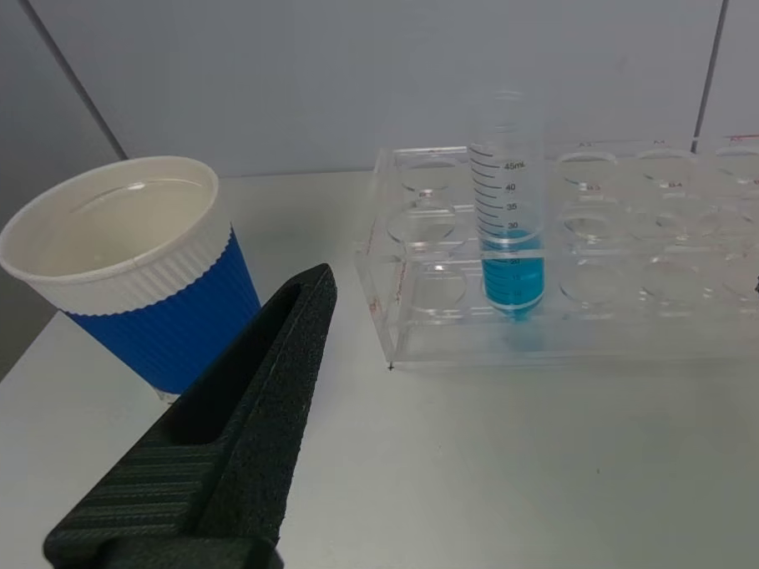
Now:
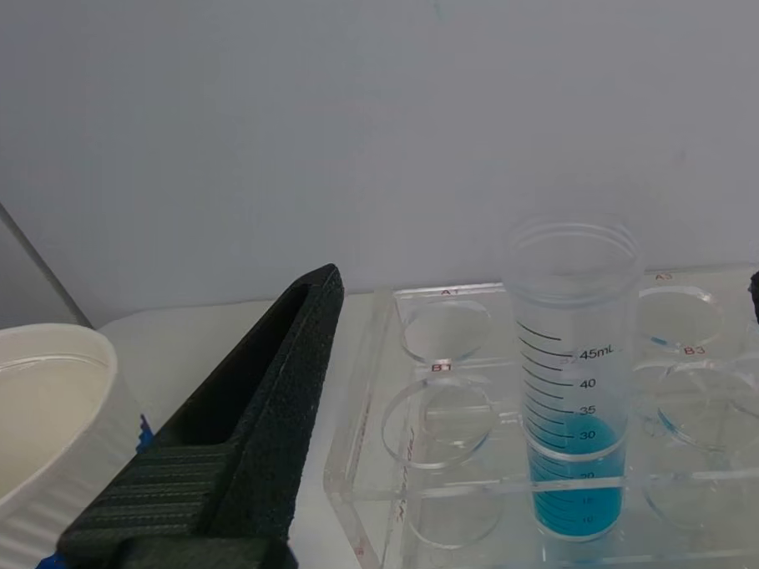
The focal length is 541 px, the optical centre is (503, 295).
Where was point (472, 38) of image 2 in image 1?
out of view
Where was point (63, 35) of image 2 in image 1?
out of view
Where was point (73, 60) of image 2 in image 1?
out of view
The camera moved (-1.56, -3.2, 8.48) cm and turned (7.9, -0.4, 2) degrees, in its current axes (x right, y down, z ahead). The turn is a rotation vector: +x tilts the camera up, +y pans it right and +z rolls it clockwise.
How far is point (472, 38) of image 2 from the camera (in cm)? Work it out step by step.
Match in image 1: out of view, so can't triangulate
Depth: about 23.7 cm
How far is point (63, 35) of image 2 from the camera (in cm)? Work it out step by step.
Match in image 1: out of view, so can't triangulate
Depth: about 23.8 cm
